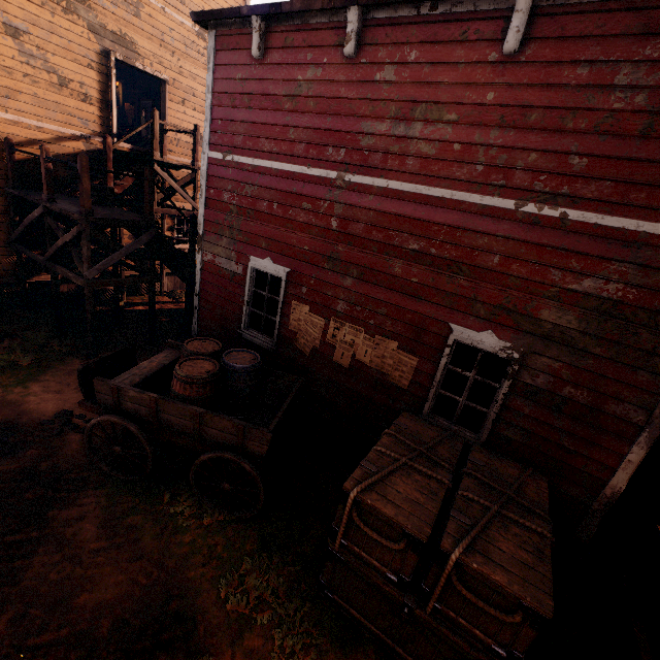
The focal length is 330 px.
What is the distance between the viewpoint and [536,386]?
434 cm

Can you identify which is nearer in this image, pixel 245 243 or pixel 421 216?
pixel 421 216

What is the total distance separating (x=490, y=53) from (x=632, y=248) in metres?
2.77

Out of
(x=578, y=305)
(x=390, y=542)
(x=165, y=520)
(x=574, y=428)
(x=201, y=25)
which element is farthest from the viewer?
(x=201, y=25)

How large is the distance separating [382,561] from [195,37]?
49.7 feet

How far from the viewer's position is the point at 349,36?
4.56 meters

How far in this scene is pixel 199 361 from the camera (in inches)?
200

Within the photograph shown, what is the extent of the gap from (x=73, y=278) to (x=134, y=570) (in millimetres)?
6282

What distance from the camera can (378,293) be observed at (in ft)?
17.2

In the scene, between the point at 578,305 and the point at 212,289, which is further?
the point at 212,289

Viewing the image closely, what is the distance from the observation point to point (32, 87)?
823cm

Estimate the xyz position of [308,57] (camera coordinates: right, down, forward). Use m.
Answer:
(-0.32, -4.17, 5.04)

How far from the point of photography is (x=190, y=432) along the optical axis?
15.7 ft

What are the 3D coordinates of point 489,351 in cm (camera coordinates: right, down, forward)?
(221, 29, 457)

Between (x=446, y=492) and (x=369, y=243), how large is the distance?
11.8ft

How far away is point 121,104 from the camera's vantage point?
1684 centimetres

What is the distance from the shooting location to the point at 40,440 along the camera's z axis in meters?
5.54

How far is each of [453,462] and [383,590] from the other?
1690 millimetres

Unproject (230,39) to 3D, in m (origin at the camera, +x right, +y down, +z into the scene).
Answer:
(-1.72, -5.02, 5.71)

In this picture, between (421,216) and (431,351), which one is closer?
(421,216)

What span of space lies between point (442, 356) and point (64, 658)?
17.7 ft

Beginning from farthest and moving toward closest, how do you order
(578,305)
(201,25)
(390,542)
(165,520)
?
(201,25), (165,520), (578,305), (390,542)

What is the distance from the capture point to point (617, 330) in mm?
3797
